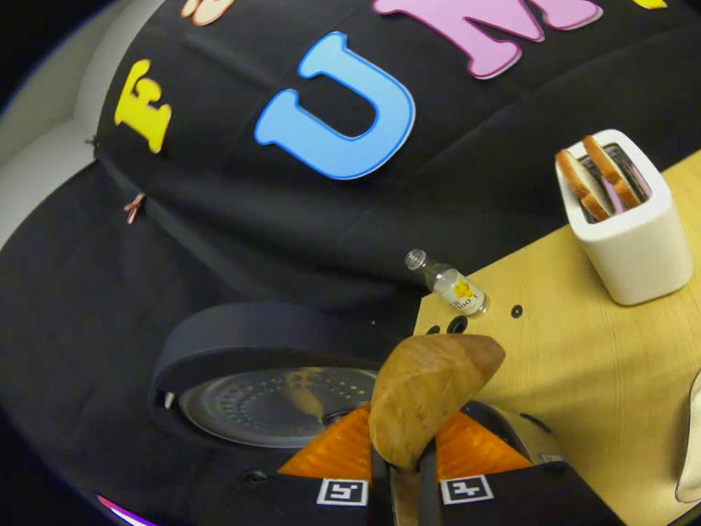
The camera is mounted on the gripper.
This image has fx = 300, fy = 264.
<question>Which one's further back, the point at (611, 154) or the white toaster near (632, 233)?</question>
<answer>the point at (611, 154)</answer>
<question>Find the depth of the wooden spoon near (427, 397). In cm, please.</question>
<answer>8.9cm</answer>
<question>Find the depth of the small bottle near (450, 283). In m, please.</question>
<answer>0.516m</answer>
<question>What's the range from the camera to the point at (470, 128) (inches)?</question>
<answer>18.5in</answer>
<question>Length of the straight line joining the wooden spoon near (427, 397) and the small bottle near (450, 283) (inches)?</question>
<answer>17.9in</answer>
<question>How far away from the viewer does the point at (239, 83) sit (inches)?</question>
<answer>20.5in</answer>
